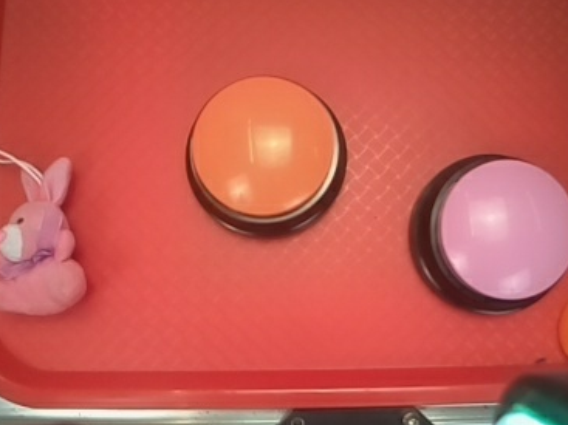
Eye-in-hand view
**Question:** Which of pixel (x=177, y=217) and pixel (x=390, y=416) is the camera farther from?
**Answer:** pixel (x=177, y=217)

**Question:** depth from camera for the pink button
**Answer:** approx. 24.6 centimetres

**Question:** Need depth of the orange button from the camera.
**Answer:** approx. 26.0 centimetres

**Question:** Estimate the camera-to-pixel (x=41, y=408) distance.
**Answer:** approx. 26.4 centimetres

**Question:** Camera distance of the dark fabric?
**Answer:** no dark fabric visible

